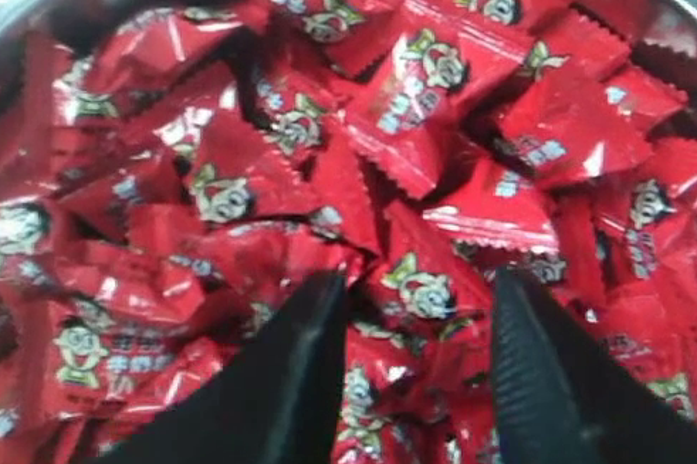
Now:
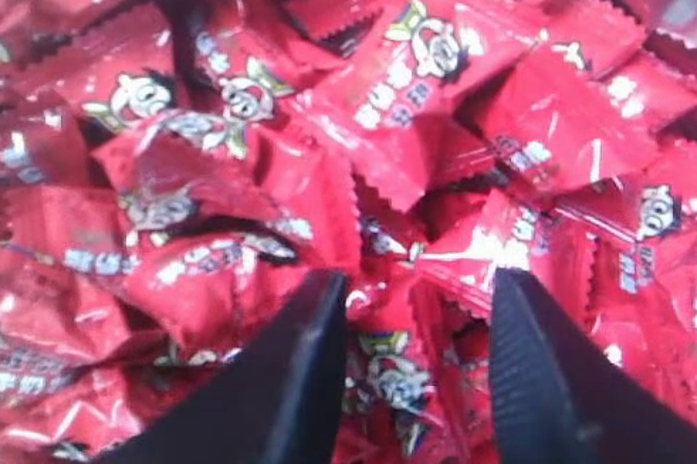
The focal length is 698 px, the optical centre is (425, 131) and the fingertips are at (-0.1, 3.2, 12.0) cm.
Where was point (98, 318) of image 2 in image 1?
[181, 291]
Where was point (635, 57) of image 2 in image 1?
[622, 68]
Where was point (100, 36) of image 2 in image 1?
[184, 90]
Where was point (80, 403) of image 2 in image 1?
[180, 373]
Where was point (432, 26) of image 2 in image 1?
[439, 48]
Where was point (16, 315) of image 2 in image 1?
[116, 294]
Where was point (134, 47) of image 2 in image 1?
[209, 96]
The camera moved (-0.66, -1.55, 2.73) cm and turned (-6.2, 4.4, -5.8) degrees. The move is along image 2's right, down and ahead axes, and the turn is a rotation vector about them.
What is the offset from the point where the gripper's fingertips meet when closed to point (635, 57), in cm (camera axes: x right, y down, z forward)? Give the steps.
Same point in image 1: (622, 68)
Lens distortion: small
Without the rotation = (622, 68) rotated by (6.2, -4.4, 5.8) degrees = (577, 10)
Parallax in x = 577 - 635 = -58 px
Pixels from centre = 577 - 425 = 152 px
Depth = (focal length · move right - pixels from centre · move ahead) / parallax = (698 · (-0.66) - 152 · 2.73) / (-58) = (-460.68 - 414.96) / (-58) = -875.64 / (-58) = 15.1 cm
Right of the camera = (x - centre x) · depth / focal length = (635 - 425) · 15.1 / 698 = 4.5 cm
Down from the camera = (y - centre y) · depth / focal length = (57 - 131) · 15.1 / 698 = -1.6 cm
Offset = (right, down, depth) - fingertips = (4.5, -1.6, 15.1) - (-0.1, 3.2, 12.0) = (4.6, -4.8, 3.1) cm
Between the fingers? no
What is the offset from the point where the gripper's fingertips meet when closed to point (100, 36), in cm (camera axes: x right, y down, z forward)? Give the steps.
Same point in image 1: (184, 90)
Lens distortion: small
Without the rotation = (184, 90) rotated by (6.2, -4.4, 5.8) degrees = (128, -17)
Parallax in y = -17 - 36 = -53 px
Pixels from centre = -17 - 131 = -148 px
Depth = (focal length · move down - pixels from centre · move ahead) / parallax = (698 · (-1.55) - (-148) · 2.73) / (-53) = (-1081.9 - (-404.04)) / (-53) = -677.86 / (-53) = 12.8 cm
Right of the camera = (x - centre x) · depth / focal length = (100 - 425) · 12.8 / 698 = -6.0 cm
Down from the camera = (y - centre y) · depth / focal length = (36 - 131) · 12.8 / 698 = -1.7 cm
Offset = (right, down, depth) - fingertips = (-6.0, -1.7, 12.8) - (-0.1, 3.2, 12.0) = (-5.9, -4.9, 0.8) cm
Between the fingers? no
